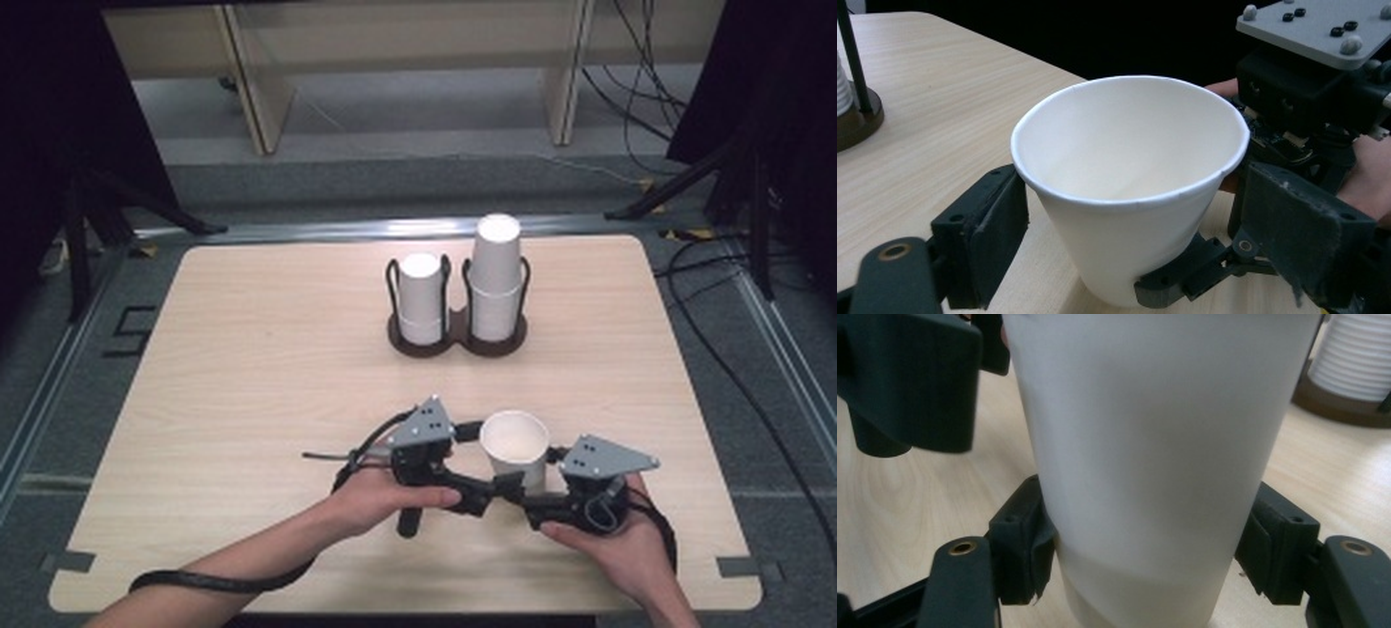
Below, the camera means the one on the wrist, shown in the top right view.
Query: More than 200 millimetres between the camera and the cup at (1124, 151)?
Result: nope
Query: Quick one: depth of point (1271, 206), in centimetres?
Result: 7.4 centimetres
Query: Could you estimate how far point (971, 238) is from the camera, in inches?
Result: 2.4 inches
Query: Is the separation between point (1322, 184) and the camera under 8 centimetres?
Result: nope
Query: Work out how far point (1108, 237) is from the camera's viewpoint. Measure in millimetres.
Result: 90 millimetres
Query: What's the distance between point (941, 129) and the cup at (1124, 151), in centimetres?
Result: 19.0 centimetres
